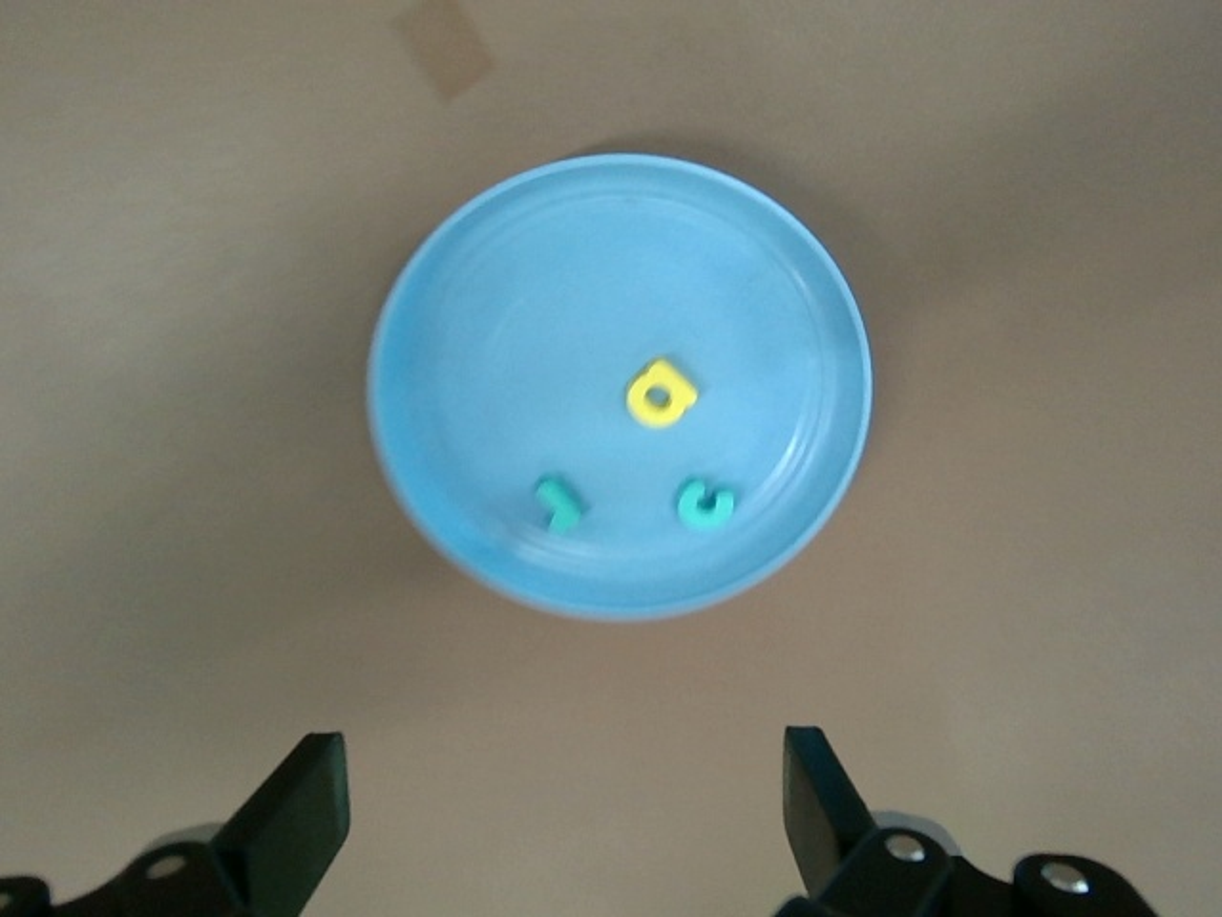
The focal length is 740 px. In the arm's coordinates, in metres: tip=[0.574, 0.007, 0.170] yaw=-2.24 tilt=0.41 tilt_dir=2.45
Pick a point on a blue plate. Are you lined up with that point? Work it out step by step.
Blue plate: pixel (621, 358)
Where the gripper would land: (594, 419)
Error right in the image: about 0.012 m
Error up in the image: about 0.026 m
Image right, in the arm's axes = (cos(yaw), sin(yaw)) = (cos(-2.24), sin(-2.24)) = (-0.620, -0.784)
Image up, in the arm's axes = (-sin(yaw), cos(yaw)) = (0.784, -0.620)
Move = error right * image right + error up * image up = 0.012 * (-0.620, -0.784) + 0.026 * (0.784, -0.620) = (0.013, -0.026) m
New position = tip + move = (0.574, 0.007) + (0.013, -0.026) = (0.587, -0.019) m
Length of the move = sqrt(0.013^2 + (-0.026)^2) = 0.029 m
Lined up (within 0.02 m)? 0.029 >= 0.02, so no
